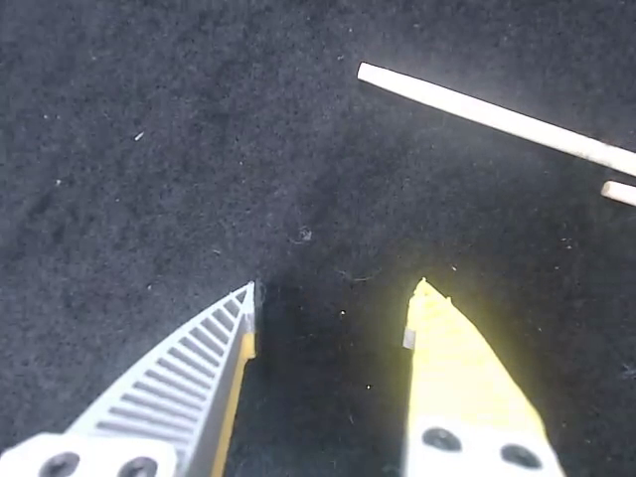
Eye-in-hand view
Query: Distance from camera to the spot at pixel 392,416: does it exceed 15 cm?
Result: nope
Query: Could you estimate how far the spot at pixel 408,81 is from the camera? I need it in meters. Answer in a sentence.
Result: The camera sees the spot at pixel 408,81 at a depth of 0.111 m.
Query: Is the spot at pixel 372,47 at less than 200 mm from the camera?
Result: yep
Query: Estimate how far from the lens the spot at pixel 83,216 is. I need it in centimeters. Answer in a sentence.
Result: The range from the camera to the spot at pixel 83,216 is 10.9 cm.
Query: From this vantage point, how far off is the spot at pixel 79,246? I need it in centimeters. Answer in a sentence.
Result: The spot at pixel 79,246 sits 10.9 cm from the camera.
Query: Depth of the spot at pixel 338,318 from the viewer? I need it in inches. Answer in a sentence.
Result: From where the picture was taken, the spot at pixel 338,318 is about 4.4 in away.
